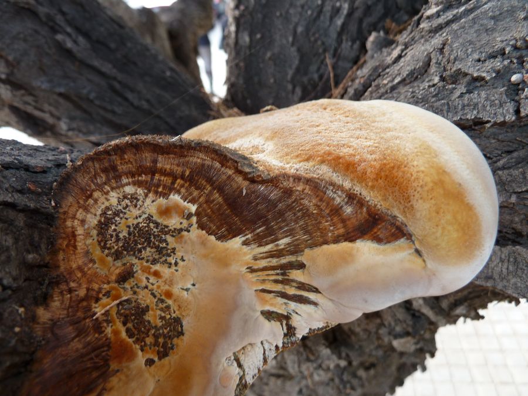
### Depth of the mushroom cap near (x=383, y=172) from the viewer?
Roughly 20.6 cm.

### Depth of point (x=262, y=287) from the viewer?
Roughly 22.7 cm.

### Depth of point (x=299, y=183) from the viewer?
Roughly 20.0 cm.

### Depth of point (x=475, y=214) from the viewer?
Roughly 20.3 cm.

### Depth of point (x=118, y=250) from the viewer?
Roughly 21.7 cm.

